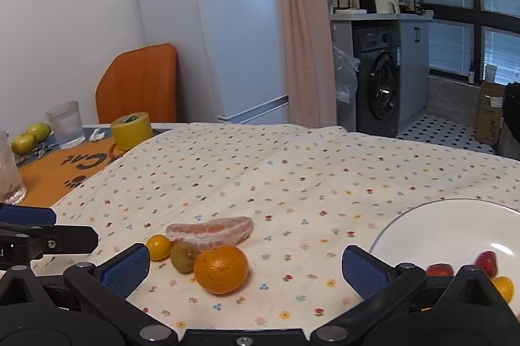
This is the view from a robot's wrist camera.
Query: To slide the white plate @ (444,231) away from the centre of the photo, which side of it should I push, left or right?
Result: left
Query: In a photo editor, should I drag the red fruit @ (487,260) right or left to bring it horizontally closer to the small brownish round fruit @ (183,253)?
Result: left
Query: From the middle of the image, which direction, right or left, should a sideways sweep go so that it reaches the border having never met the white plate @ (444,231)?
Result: left
